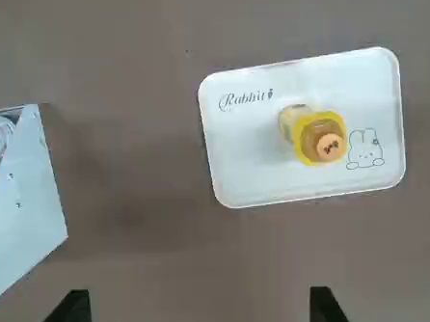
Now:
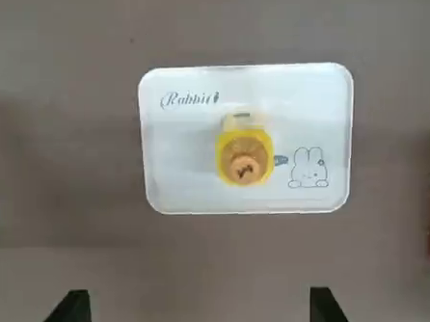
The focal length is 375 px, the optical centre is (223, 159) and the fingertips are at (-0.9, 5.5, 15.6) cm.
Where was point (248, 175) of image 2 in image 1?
[334, 151]
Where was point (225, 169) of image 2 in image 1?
[305, 151]
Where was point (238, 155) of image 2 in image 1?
[322, 134]
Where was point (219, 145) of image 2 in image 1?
[298, 128]
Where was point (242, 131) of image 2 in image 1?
[315, 115]
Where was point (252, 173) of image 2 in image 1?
[337, 148]
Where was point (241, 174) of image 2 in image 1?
[328, 151]
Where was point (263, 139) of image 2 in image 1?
[337, 119]
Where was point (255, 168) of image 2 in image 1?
[339, 143]
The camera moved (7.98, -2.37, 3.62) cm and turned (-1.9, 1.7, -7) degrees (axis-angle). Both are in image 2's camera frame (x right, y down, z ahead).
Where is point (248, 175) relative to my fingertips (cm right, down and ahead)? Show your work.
Same point in image 1: (334, 151)
Lens distortion: small
With the camera's turn undone = (334, 151) rotated by (1.9, -1.7, 7) degrees = (323, 152)
Disparity in x = 323 - 248 = 75 px
Pixels from centre = 323 - 223 = 100 px
Depth = (focal length × move right - pixels from centre × move ahead) / disparity = (375 × 7.98 - 100 × 3.62) / 75 = (2992.5 - 362) / 75 = 2630.5 / 75 = 35.1 cm
Right of the camera = (x - centre x) × depth / focal length = (248 - 223) × 35.1 / 375 = 2.3 cm
Down from the camera = (y - centre y) × depth / focal length = (175 - 159) × 35.1 / 375 = 1.5 cm
From the fingertips = (right, down, depth) - fingertips = (2.3, 1.5, 35.1) - (-0.9, 5.5, 15.6) = (3.2, -4.0, 19.5) cm
Is that point where the fingertips would close? no
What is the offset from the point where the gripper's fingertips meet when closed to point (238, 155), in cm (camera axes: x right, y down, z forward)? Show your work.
Same point in image 1: (322, 134)
Lens distortion: small
With the camera's turn undone = (322, 134) rotated by (1.9, -1.7, 7) degrees = (313, 133)
Disparity in x = 313 - 238 = 75 px
Pixels from centre = 313 - 223 = 90 px
Depth = (focal length × move right - pixels from centre × move ahead) / disparity = (375 × 7.98 - 90 × 3.62) / 75 = (2992.5 - 325.8) / 75 = 2666.7 / 75 = 35.6 cm
Right of the camera = (x - centre x) × depth / focal length = (238 - 223) × 35.6 / 375 = 1.4 cm
Down from the camera = (y - centre y) × depth / focal length = (155 - 159) × 35.6 / 375 = -0.4 cm
From the fingertips = (right, down, depth) - fingertips = (1.4, -0.4, 35.6) - (-0.9, 5.5, 15.6) = (2.3, -5.9, 20.0) cm
Is that point where the fingertips would close? no
